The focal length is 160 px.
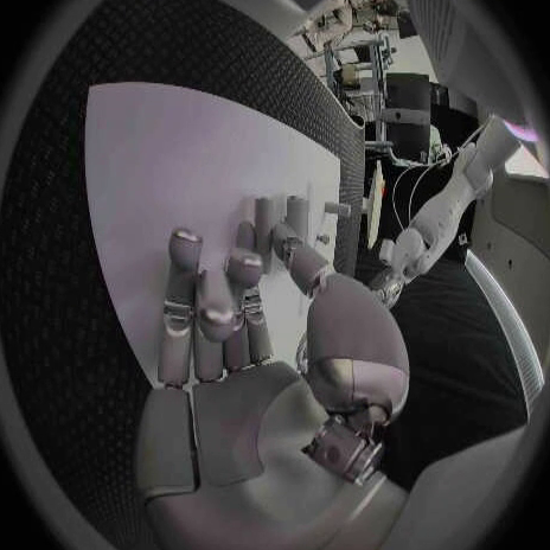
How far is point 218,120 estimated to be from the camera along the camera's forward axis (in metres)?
0.093

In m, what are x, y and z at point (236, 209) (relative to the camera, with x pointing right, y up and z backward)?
(-0.032, 0.044, -0.126)

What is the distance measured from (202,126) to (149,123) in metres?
0.037

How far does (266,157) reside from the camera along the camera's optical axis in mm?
138

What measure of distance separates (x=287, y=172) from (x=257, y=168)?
0.154ft

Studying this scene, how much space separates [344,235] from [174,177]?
16.74 inches

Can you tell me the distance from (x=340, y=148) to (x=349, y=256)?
11.77 inches

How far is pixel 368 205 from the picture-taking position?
1.023 metres

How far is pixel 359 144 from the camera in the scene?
439mm

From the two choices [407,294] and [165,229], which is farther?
[407,294]

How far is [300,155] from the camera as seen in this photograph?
179 mm

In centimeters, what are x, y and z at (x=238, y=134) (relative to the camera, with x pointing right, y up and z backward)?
(-3.0, 9.3, -11.0)

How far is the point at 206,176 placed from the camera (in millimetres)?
99

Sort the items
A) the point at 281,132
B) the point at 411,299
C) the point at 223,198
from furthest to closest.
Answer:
the point at 411,299 > the point at 281,132 > the point at 223,198

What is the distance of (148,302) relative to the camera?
0.084 m

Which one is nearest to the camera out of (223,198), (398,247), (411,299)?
(223,198)

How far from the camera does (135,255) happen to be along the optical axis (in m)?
0.073

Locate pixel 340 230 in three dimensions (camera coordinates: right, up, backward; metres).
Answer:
(0.167, 0.090, -0.379)

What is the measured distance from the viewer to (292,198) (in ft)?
0.498

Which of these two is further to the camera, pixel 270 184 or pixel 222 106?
pixel 270 184

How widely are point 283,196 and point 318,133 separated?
133mm

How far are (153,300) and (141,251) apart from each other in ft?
0.089

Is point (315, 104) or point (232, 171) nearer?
point (232, 171)
